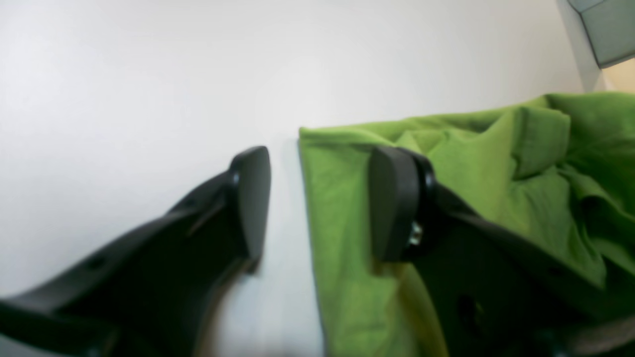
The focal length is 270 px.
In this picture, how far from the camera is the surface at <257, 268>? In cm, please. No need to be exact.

11

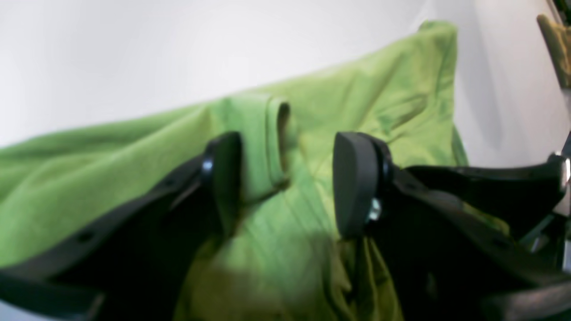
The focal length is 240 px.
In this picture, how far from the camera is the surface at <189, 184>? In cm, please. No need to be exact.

8

